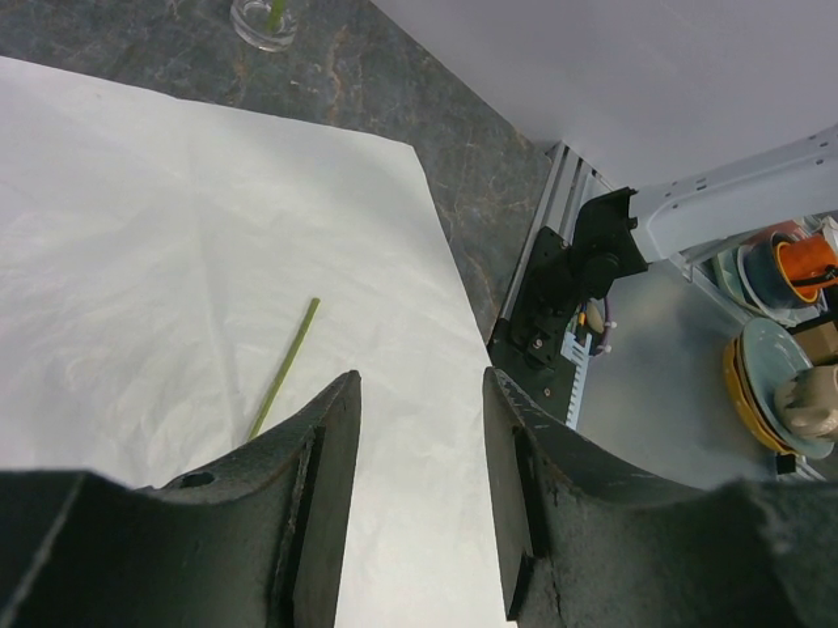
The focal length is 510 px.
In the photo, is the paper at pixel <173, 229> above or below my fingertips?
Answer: Above.
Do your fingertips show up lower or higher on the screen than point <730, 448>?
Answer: Higher.
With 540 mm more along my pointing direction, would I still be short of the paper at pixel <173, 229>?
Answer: No.
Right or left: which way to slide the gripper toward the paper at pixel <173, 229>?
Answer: left
